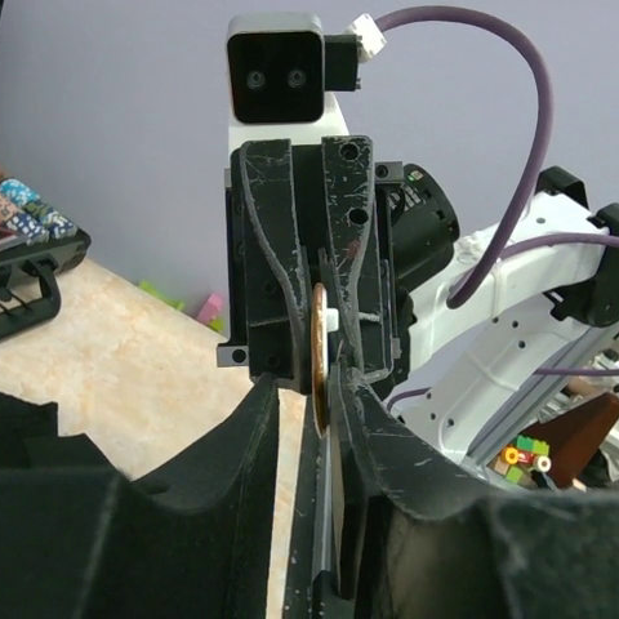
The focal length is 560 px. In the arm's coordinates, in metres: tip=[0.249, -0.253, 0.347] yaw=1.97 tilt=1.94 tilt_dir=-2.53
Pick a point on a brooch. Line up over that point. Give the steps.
Brooch: at (319, 355)
Going straight down, the gripper lands: below the picture
Error right in the picture ≈ 0.000 m
Error up in the picture ≈ 0.005 m
Picture right, in the arm's axes = (cos(yaw), sin(yaw)) = (cos(1.97), sin(1.97)) = (-0.389, 0.921)
Picture up, in the arm's axes = (-sin(yaw), cos(yaw)) = (-0.921, -0.389)
Move = error right * picture right + error up * picture up = 0.000 * (-0.389, 0.921) + 0.005 * (-0.921, -0.389) = (-0.005, -0.002) m
Target = tip + move = (0.249, -0.253) + (-0.005, -0.002) = (0.244, -0.255) m
Length of the move = sqrt((-0.005)^2 + (-0.002)^2) = 0.005 m
Already lined up (within 0.02 m)? 0.005 < 0.02, so yes
